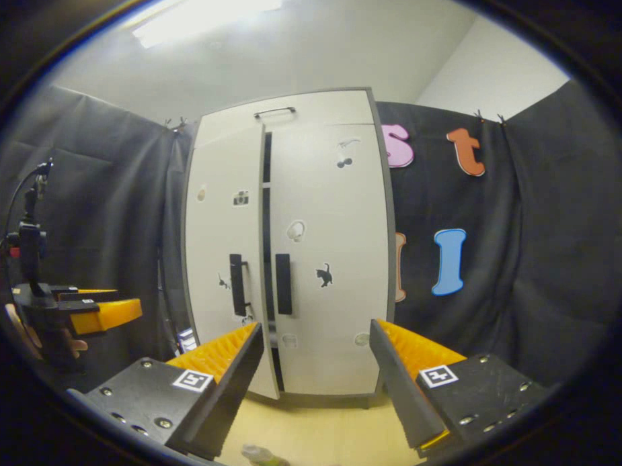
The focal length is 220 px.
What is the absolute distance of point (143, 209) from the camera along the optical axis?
72.9 cm

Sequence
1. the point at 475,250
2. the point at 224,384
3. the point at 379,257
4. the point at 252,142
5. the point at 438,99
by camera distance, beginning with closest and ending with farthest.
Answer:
the point at 224,384
the point at 252,142
the point at 379,257
the point at 475,250
the point at 438,99

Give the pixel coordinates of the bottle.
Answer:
[265, 458]

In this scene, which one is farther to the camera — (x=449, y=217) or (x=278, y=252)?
(x=449, y=217)

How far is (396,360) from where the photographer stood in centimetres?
8.6

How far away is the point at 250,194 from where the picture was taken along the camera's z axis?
353mm

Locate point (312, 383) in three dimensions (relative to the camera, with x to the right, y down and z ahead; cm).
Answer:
(0.2, 44.4, 43.3)

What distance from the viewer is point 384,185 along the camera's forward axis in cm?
44.8

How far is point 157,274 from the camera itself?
0.800 m

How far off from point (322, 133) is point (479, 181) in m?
0.780

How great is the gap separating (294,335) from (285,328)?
28 mm

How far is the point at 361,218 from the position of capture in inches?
17.68

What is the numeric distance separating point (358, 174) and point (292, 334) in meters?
0.441

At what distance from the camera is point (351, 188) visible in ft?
1.493

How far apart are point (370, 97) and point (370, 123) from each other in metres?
0.122

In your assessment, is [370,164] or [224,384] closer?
[224,384]

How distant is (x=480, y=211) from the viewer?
0.740 meters

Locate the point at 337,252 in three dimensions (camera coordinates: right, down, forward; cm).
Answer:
(5.7, 4.6, 45.0)
